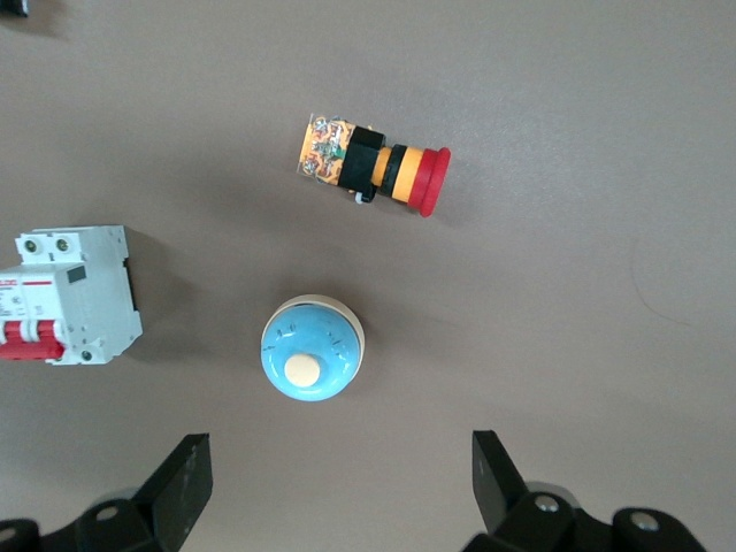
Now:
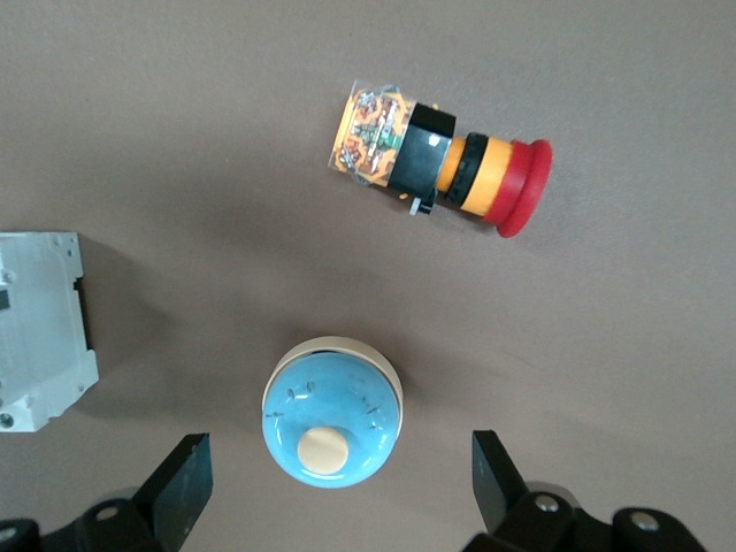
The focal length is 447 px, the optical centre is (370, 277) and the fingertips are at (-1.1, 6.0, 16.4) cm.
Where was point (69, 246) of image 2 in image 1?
[119, 235]
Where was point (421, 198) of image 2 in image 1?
[362, 192]
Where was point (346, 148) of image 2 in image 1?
[309, 160]
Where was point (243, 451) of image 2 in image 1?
[249, 383]
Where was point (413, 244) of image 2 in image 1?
[363, 224]
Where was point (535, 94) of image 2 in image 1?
[446, 113]
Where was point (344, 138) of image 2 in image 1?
[307, 153]
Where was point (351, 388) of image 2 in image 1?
[321, 327]
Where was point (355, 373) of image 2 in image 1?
[324, 317]
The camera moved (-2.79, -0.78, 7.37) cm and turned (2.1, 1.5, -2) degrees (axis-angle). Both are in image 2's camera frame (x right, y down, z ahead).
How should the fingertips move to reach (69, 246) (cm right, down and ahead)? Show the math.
In image 1: (119, 235)
Lens distortion: small
Without the rotation = (119, 235) rotated by (-2.1, -1.5, 2) degrees = (106, 242)
Parallax in x = 106 − 69 = 37 px
Pixels from centre = 106 − 370 = -264 px
Depth = (focal length × move right − pixels from centre × move ahead) / parallax = (447 × (-2.79) − (-264) × 7.37) / 37 = (-1247.13 − (-1945.68)) / 37 = 698.55 / 37 = 18.9 cm
Right of the camera ≈ -12.9 cm
Down from the camera ≈ -1.3 cm
From the fingertips = (right, down, depth) − fingertips = (-12.9, -1.3, 18.9) − (-1.1, 6.0, 16.4) = (-11.8, -7.3, 2.5) cm
Between the fingers? no
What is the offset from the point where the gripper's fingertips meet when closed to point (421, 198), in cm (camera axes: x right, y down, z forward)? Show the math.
In image 1: (362, 192)
Lens distortion: small
Without the rotation = (362, 192) rotated by (-2.1, -1.5, 2) degrees = (353, 208)
Parallax in x = 353 − 421 = -68 px
Pixels from centre = 353 − 370 = -17 px
Depth = (focal length × move right − pixels from centre × move ahead) / parallax = (447 × (-2.79) − (-17) × 7.37) / (-68) = (-1247.13 − (-125.29)) / (-68) = -1121.84 / (-68) = 16.5 cm
Right of the camera = (x − centre x) × depth / focal length = (421 − 370) × 16.5 / 447 = 1.9 cm
Down from the camera = (y − centre y) × depth / focal length = (198 − 277) × 16.5 / 447 = -2.9 cm
From the fingertips = (right, down, depth) − fingertips = (1.9, -2.9, 16.5) − (-1.1, 6.0, 16.4) = (3.0, -8.9, 0.1) cm
Between the fingers? no
